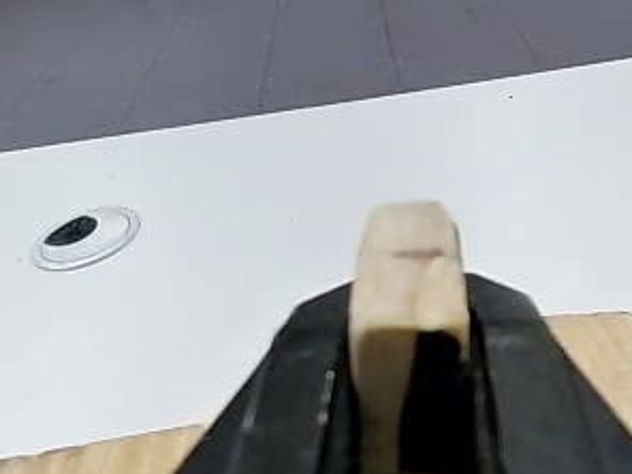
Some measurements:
How far off is the narrow wooden bar near (408, 280) from whoever took this picture in cm? Number only.
7.4
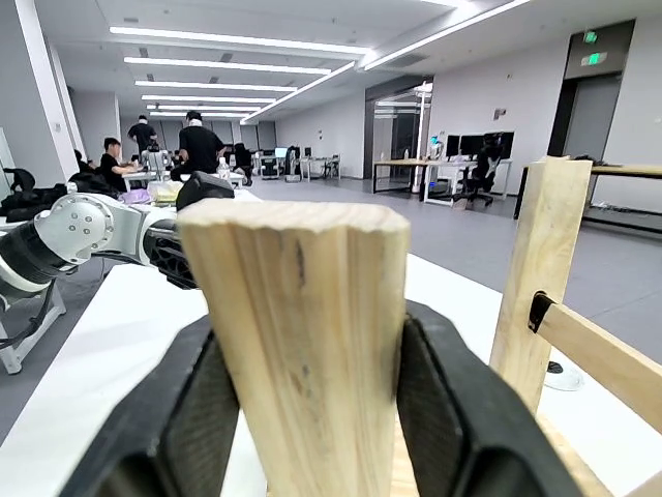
How far off is the held leg near (300, 301) from whoever took this picture in cm? Number only.
6.6
